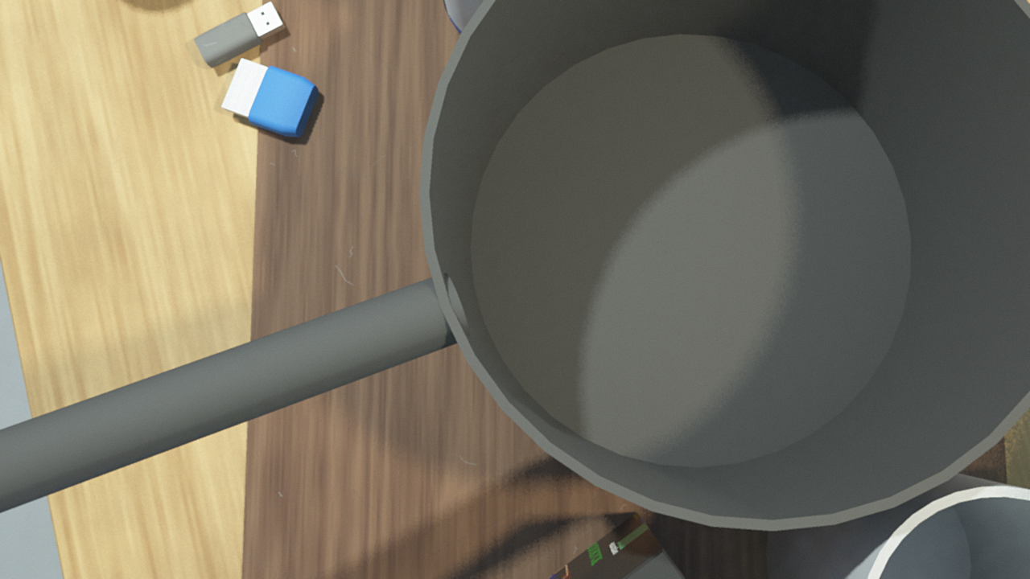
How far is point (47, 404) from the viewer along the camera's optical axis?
363mm

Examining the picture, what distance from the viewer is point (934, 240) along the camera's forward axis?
0.33m

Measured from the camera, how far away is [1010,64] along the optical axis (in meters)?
0.27

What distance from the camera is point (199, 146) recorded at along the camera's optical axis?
14.68 inches

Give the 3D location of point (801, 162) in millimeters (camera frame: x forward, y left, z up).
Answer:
(358, -124, 55)

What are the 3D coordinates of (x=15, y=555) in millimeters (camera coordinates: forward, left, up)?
(951, 572, -305)

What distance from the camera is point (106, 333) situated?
0.36 meters

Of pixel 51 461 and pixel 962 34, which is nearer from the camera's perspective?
pixel 51 461

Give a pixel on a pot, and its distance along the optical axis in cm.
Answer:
(683, 259), 35.6 cm

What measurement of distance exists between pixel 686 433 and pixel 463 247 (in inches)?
4.79

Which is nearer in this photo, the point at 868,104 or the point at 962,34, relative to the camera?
the point at 962,34

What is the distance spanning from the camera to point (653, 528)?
1.142 feet

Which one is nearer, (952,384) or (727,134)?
(952,384)

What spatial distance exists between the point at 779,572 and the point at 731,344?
92 millimetres

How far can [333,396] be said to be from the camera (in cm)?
35.8

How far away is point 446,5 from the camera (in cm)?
35.5

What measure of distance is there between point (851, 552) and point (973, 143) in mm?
151

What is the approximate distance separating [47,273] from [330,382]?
0.20 metres
